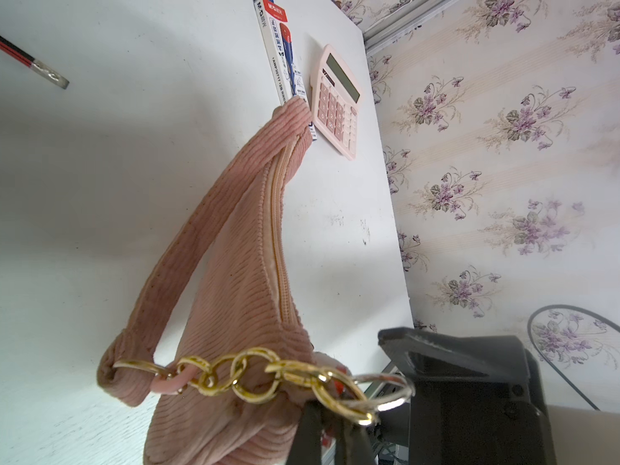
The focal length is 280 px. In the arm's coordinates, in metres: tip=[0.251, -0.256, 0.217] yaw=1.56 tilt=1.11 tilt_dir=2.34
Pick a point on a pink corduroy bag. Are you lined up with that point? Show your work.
Pink corduroy bag: pixel (215, 438)
Where the gripper would land if it went straight down: (332, 407)
Offset right in the image: about -0.016 m
Offset up in the image: about -0.012 m
Image right, in the arm's axes = (cos(yaw), sin(yaw)) = (cos(1.56), sin(1.56)) = (0.011, 1.000)
Image up, in the arm's axes = (-sin(yaw), cos(yaw)) = (-1.000, 0.011)
Move = offset right * image right + offset up * image up = -0.016 * (0.011, 1.000) + (-0.012) * (-1.000, 0.011) = (0.012, -0.016) m
New position = tip + move = (0.251, -0.256) + (0.012, -0.016) = (0.263, -0.272) m
Length of the move = sqrt(0.012^2 + (-0.016)^2) = 0.02000 m
Lined up (within 0.02 m)? 0.02000 >= 0.02, so no
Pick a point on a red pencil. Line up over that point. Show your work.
Red pencil: pixel (28, 58)
Where the gripper would land if it went straight down: (332, 407)
Offset right in the image: about -0.071 m
Offset up in the image: about 0.191 m
Image right, in the arm's axes = (cos(yaw), sin(yaw)) = (cos(1.56), sin(1.56)) = (0.011, 1.000)
Image up, in the arm's axes = (-sin(yaw), cos(yaw)) = (-1.000, 0.011)
Move = offset right * image right + offset up * image up = -0.071 * (0.011, 1.000) + 0.191 * (-1.000, 0.011) = (-0.192, -0.069) m
New position = tip + move = (0.251, -0.256) + (-0.192, -0.069) = (0.059, -0.325) m
Length of the move = sqrt((-0.192)^2 + (-0.069)^2) = 0.204 m
Lined up already (within 0.02 m)? 0.204 >= 0.02, so no
